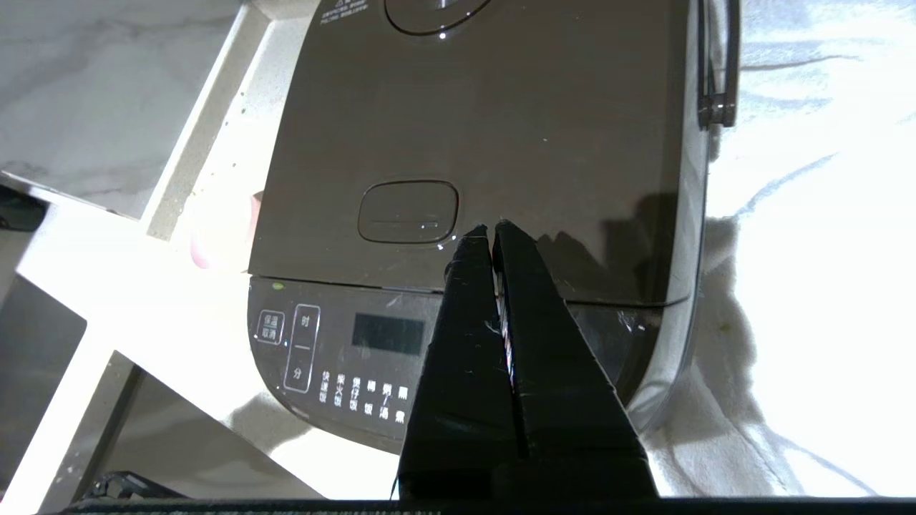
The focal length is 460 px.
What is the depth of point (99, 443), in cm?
66.4
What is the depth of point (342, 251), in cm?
25.0
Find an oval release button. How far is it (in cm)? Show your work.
Pixel: (408, 212)
Opposite edges: (408, 179), (408, 244)
Size in the image = 244 − 179 = 65 px
Actual size ≈ 3.4 cm
Distance from the camera = focal length × actual size ÷ size in the image = 460 × 3.4 ÷ 65 = 24.1 cm
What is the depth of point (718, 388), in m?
0.32
